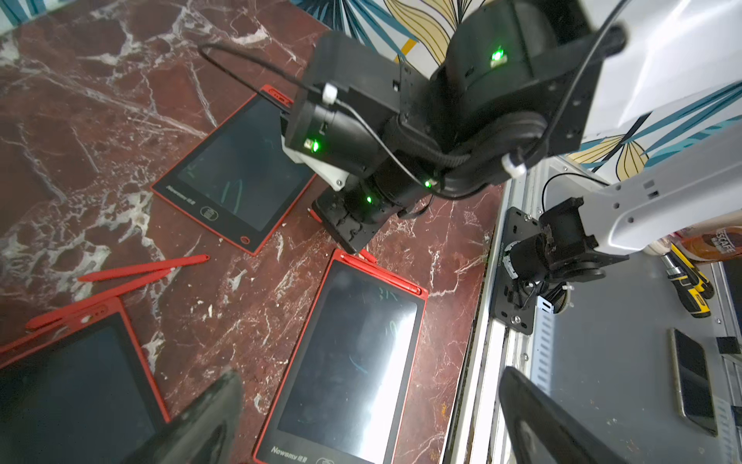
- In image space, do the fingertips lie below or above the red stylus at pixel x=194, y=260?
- In the image, the fingertips are below the red stylus at pixel x=194, y=260.
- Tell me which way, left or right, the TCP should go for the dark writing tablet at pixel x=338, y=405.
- Left, no doubt.
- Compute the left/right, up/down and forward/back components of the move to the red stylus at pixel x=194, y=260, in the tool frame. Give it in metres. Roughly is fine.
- You'd move 0.20 metres to the left, 0.07 metres down and 0.19 metres forward.
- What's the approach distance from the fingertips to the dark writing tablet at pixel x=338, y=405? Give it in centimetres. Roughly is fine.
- Something like 11 centimetres.
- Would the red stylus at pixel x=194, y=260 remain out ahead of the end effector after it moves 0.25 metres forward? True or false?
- False
